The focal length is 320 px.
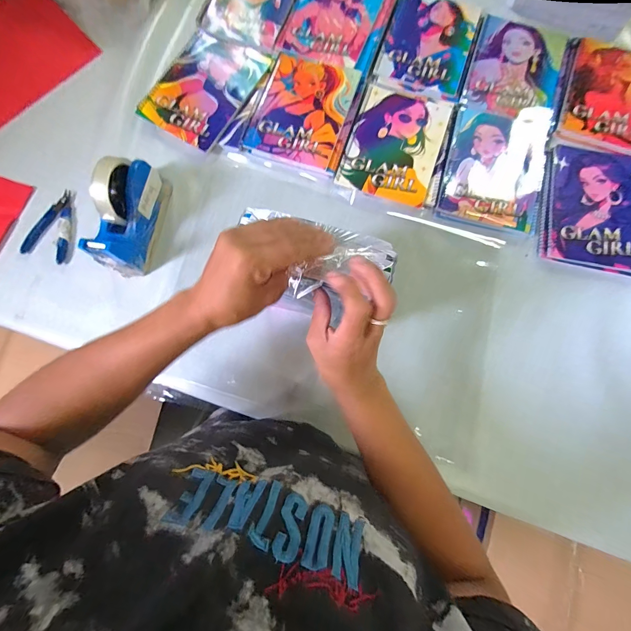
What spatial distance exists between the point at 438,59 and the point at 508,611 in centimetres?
73.8

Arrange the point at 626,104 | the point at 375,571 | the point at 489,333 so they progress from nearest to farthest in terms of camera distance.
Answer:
the point at 375,571 < the point at 489,333 < the point at 626,104

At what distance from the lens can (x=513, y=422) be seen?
1.499 feet

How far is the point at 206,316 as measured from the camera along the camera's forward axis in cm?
27.3

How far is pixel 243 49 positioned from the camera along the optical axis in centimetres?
55.6

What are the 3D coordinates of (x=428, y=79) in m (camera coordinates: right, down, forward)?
(0.197, -0.410, 0.547)

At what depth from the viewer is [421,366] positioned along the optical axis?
19.04 inches

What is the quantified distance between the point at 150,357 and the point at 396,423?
9.01 inches

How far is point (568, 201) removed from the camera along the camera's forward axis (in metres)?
0.502

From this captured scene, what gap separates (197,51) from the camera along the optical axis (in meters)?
0.564

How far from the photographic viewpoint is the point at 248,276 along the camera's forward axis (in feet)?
0.796

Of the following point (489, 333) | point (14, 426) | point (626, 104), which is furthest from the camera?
point (626, 104)

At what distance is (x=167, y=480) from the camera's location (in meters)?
0.234

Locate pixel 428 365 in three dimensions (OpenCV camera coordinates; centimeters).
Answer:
(16.7, 7.4, 48.2)

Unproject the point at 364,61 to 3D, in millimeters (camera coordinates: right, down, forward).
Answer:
(86, -447, 554)

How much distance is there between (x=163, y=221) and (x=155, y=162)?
10.5 centimetres

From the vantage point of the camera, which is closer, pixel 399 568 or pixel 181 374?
pixel 399 568

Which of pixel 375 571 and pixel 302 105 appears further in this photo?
pixel 302 105

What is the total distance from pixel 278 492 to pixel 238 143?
52.3 centimetres

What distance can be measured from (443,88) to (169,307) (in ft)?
1.902

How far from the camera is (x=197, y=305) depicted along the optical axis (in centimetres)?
27.3
